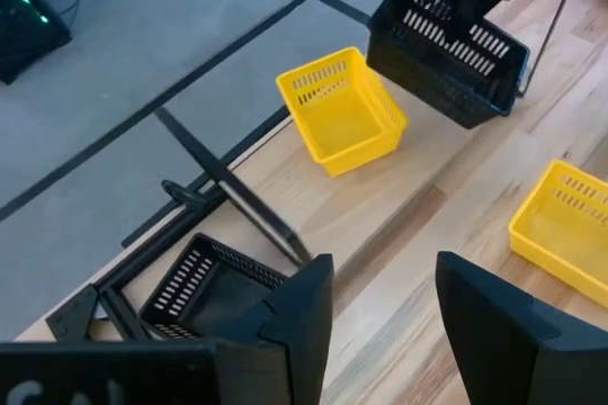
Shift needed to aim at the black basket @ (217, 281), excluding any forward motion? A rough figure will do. 0.18 m left, then 0.19 m down.
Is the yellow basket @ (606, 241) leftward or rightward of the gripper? Right.
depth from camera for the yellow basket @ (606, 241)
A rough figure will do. 0.42 m.
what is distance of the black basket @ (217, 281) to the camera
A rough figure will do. 0.45 m.
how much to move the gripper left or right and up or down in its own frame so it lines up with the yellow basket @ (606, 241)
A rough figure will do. 0.29 m right, then 0.13 m down.
